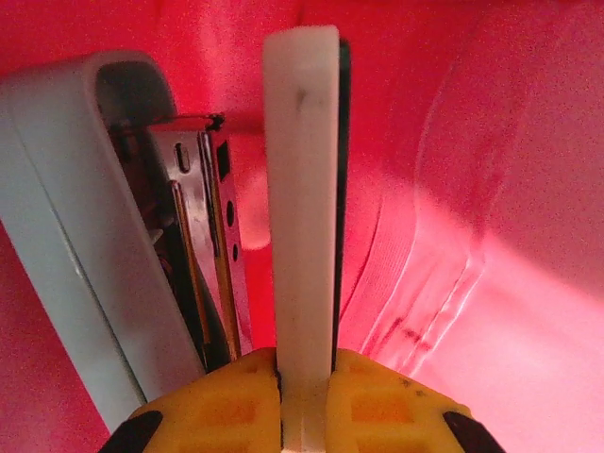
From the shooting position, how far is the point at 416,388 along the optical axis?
0.233 feet

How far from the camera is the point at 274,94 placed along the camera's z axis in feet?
0.195

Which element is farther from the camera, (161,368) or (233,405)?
(161,368)

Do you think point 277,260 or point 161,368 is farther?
point 161,368

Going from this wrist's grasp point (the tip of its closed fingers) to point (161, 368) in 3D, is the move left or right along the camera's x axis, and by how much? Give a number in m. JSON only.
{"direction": "left", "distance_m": 0.038}

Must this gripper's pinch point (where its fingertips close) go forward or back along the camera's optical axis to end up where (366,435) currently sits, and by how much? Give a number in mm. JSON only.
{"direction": "back", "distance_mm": 37}

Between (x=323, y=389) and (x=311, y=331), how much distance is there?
13 mm

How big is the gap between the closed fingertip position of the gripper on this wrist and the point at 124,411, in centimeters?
5.3

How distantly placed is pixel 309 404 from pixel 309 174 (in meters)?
0.047

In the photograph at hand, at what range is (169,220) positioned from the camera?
9.6cm

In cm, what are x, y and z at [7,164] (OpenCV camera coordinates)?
(-6.3, -1.4, 7.9)

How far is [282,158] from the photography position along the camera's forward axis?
0.063 meters

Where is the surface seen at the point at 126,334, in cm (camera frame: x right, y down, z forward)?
(-4.5, 2.7, 9.5)

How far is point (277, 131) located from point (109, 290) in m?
0.061

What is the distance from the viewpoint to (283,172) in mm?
64

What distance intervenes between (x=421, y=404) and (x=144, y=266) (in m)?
0.067

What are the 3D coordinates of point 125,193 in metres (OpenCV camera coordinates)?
(-0.039, -0.008, 0.082)

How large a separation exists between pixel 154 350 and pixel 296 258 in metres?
0.054

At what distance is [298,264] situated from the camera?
2.72 inches

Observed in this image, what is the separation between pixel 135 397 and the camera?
10.1 cm

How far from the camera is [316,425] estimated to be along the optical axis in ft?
0.254

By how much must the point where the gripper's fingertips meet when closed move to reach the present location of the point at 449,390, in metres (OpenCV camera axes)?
(0.096, 0.069, 0.148)

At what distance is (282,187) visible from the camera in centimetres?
6.5

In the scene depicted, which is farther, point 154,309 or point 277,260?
point 154,309

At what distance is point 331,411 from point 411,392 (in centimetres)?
1.6
